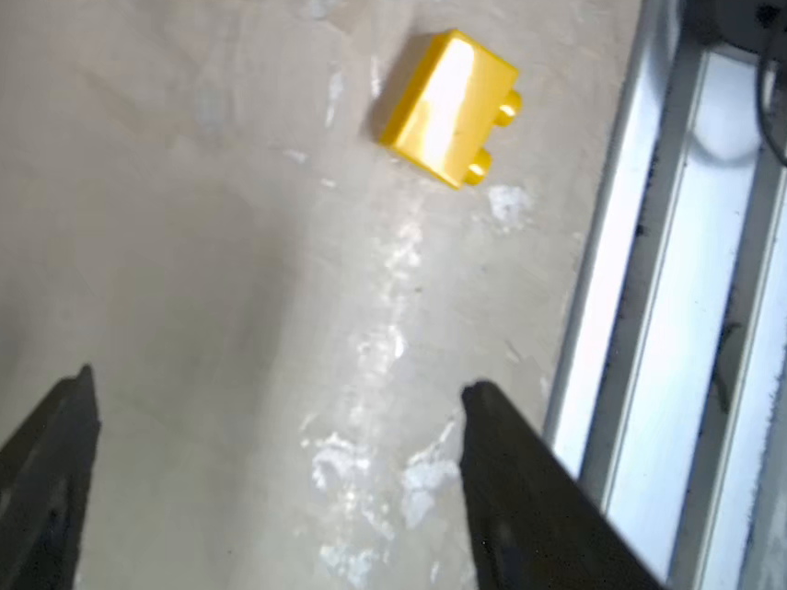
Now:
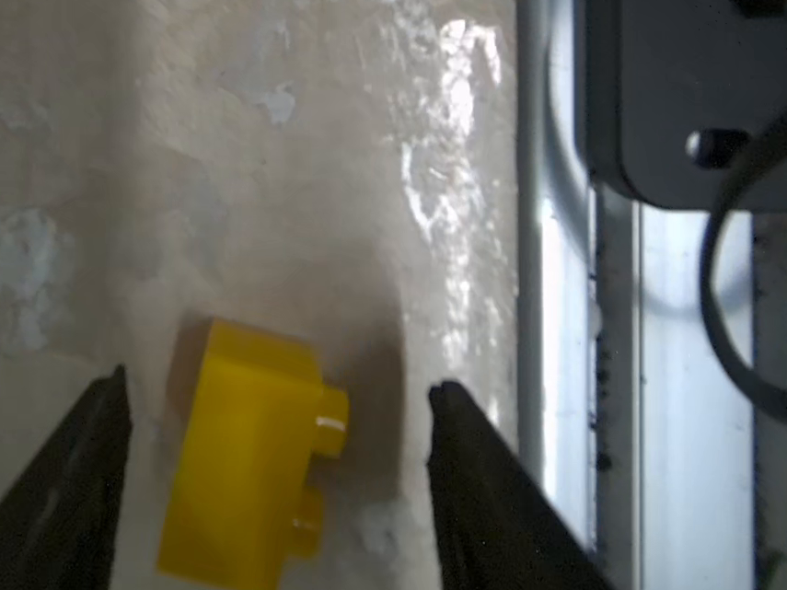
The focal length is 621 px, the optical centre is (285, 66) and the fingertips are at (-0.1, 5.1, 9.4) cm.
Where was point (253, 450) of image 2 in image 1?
[463, 100]
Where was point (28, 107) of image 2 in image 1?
out of view
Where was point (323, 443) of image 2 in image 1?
[501, 119]
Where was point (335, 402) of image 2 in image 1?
[514, 99]
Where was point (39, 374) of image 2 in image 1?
[314, 34]
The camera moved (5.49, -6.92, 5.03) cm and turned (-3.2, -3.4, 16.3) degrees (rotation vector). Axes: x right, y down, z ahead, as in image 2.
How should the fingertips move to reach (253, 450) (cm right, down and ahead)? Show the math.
Match in image 1: (463, 100)
Lens distortion: small
Corrected for the turn = (463, 100) rotated by (3.2, 3.4, -16.3) degrees = (501, 8)
Parallax in y = 8 - 450 = -442 px
Pixels from centre = 8 - 66 = -58 px
Depth = (focal length * move down - pixels from centre * move ahead) / parallax = (621 * (-6.92) - (-58) * 5.03) / (-442) = (-4297.32 - (-291.74)) / (-442) = -4005.58 / (-442) = 9.1 cm
Right of the camera ~ -0.5 cm
Down from the camera ~ 5.3 cm
Offset = (right, down, depth) - fingertips = (-0.5, 5.3, 9.1) - (-0.1, 5.1, 9.4) = (-0.4, 0.2, -0.3) cm
Is that point where the fingertips would close? yes
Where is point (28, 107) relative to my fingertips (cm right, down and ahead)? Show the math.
Match in image 1: out of view, so can't triangulate
Depth ~ 10.7 cm
Right of the camera = (x - centre x) * depth / focal length = (28 - 285) * 10.7 / 621 = -4.4 cm
Down from the camera = (y - centre y) * depth / focal length = (107 - 66) * 10.7 / 621 = 0.7 cm
Offset = (right, down, depth) - fingertips = (-4.4, 0.7, 10.7) - (-0.1, 5.1, 9.4) = (-4.3, -4.4, 1.3) cm
Is that point where the fingertips would close? no
